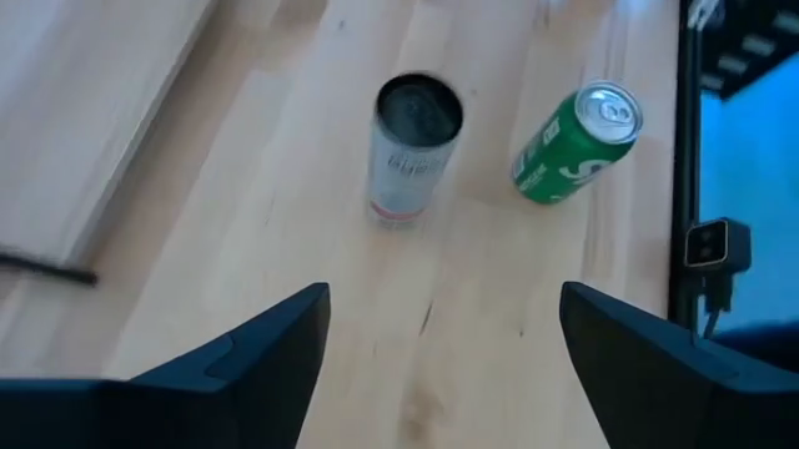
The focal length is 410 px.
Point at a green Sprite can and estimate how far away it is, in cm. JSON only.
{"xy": [587, 136], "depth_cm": 29.9}
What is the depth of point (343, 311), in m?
0.354
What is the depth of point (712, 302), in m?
0.372
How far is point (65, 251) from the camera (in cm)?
29.8
